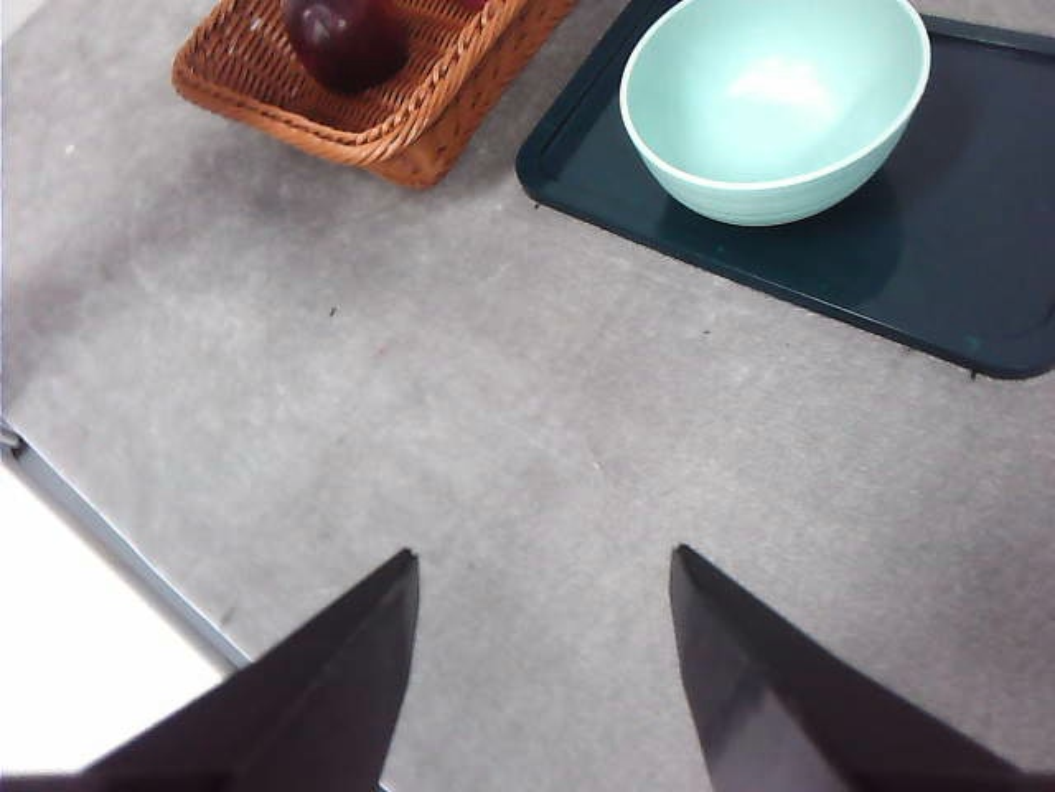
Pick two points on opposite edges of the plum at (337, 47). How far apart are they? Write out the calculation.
Actual span: about 6.5 cm
Endpoints: (292, 47), (407, 47)
Span in pixels = 407 - 292 = 115 px
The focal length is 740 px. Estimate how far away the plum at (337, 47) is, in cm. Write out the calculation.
Depth = focal length * actual span / span in pixels = 740 * 6.5 / 115 = 41.8 cm
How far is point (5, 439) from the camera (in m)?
0.431
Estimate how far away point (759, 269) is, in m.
0.329
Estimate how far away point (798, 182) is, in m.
0.277
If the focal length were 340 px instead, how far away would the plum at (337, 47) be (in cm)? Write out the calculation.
Depth = focal length * actual span / span in pixels = 340 * 6.5 / 115 = 19.2 cm
